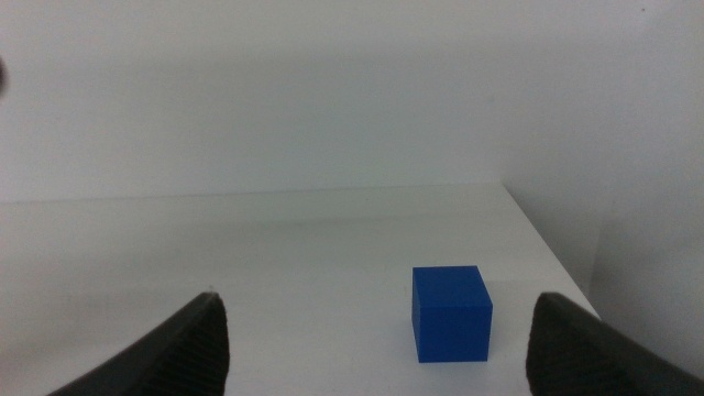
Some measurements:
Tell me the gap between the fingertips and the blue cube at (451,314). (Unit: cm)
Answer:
23.4 cm, roughly.
